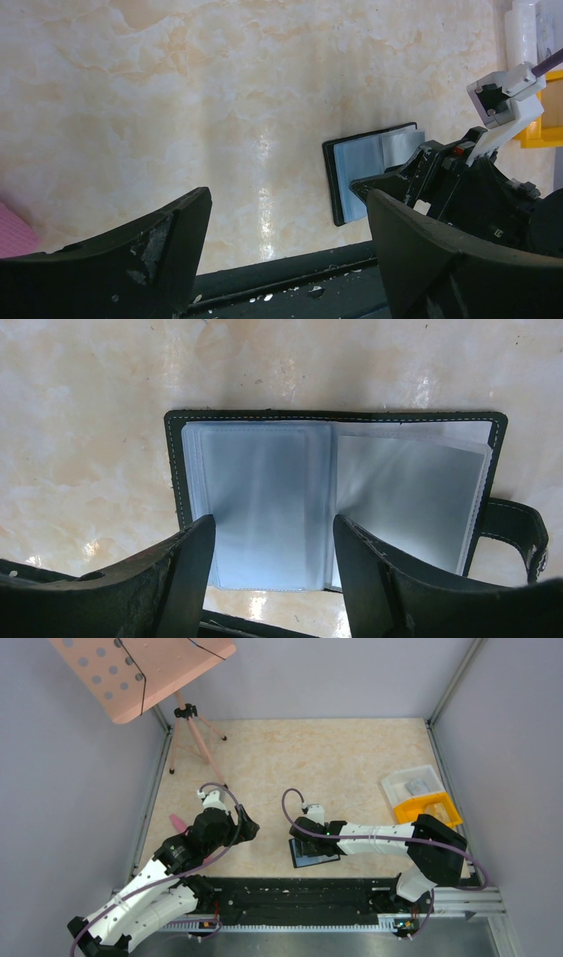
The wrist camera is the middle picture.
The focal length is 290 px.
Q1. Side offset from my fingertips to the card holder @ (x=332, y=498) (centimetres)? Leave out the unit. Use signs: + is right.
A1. 2.9

